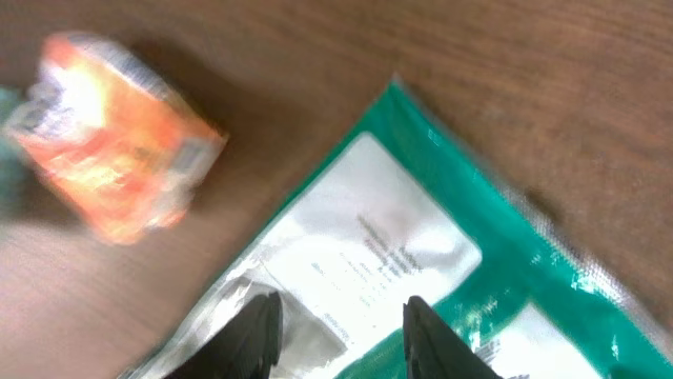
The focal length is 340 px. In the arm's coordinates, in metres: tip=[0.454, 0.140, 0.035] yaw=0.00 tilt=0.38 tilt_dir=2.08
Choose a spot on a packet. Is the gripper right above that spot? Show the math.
Packet: pixel (122, 147)
Going straight down, the gripper lands at: (349, 277)
Offset right in the image ~ -0.082 m
Offset up in the image ~ 0.046 m
Image right, in the arm's axes = (cos(yaw), sin(yaw)) = (cos(0.00), sin(0.00)) = (1.000, 0.000)
Image up, in the arm's axes = (-sin(yaw), cos(yaw)) = (0.000, 1.000)
Move = offset right * image right + offset up * image up = -0.082 * (1.000, 0.000) + 0.046 * (0.000, 1.000) = (-0.082, 0.046) m
Goal = tip + move = (0.454, 0.140) + (-0.082, 0.046) = (0.372, 0.186) m
Distance to move = sqrt((-0.082)**2 + 0.046**2) = 0.094 m
Lined up (within 0.02 m)? 0.094 >= 0.02, so no
